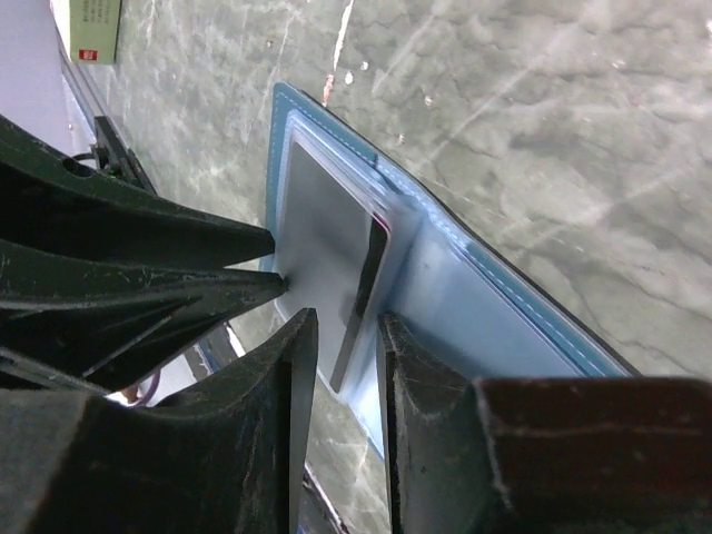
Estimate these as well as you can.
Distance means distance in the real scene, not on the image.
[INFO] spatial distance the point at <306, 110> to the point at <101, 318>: 4.1 in
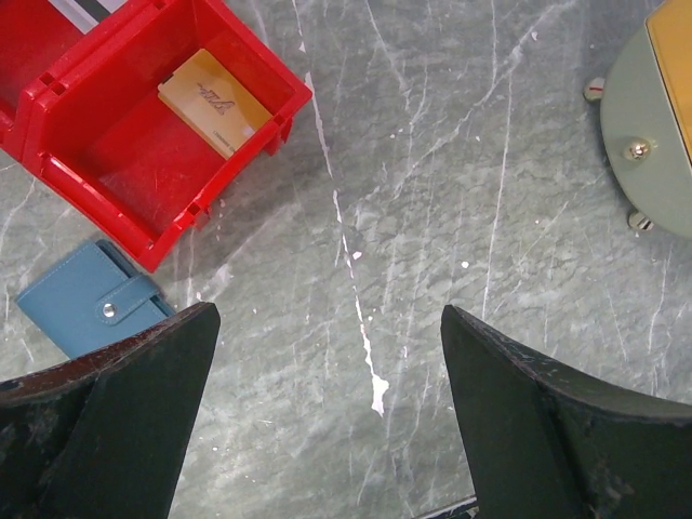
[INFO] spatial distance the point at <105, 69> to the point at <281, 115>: 4.8 in
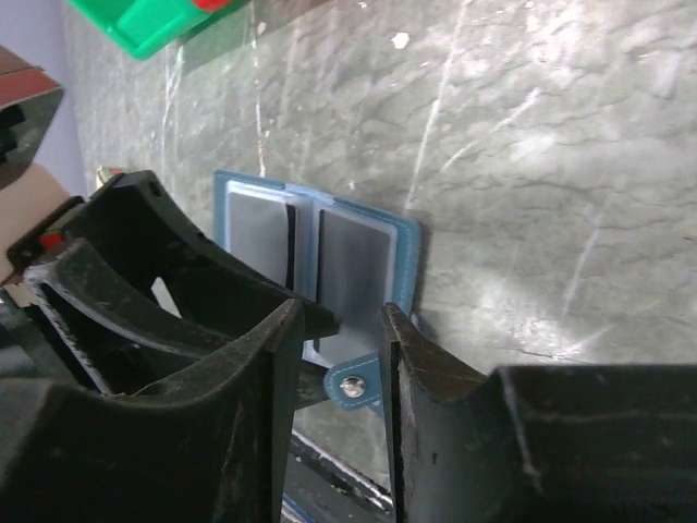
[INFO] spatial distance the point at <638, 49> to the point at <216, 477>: 5.8 in
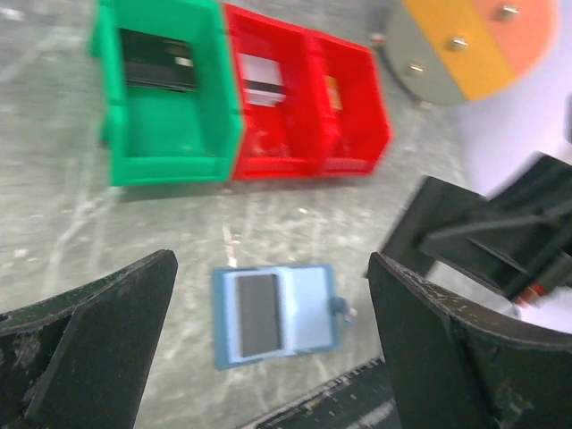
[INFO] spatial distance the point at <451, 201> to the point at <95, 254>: 12.0 in
